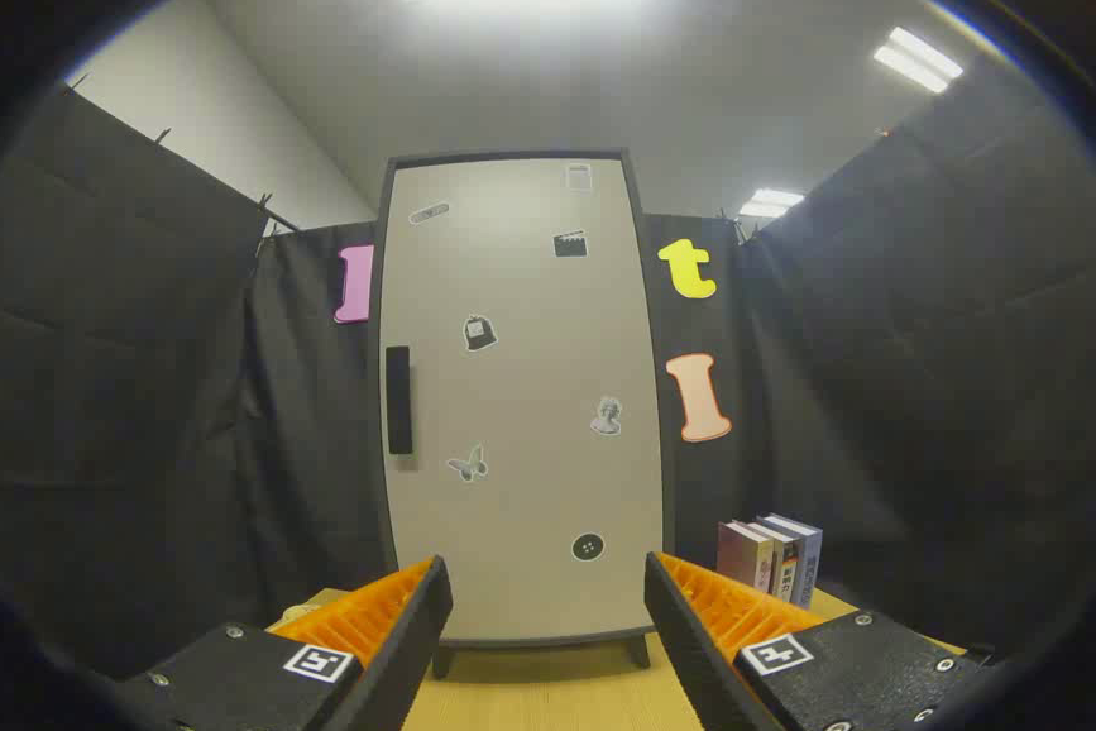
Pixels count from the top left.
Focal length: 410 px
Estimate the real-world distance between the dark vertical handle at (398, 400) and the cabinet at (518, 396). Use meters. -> approximately 0.150 m
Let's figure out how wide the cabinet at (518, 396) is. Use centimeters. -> approximately 35.2 cm
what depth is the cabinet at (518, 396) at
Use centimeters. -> approximately 51.2 cm
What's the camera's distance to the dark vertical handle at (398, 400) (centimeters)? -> approximately 48.7 cm
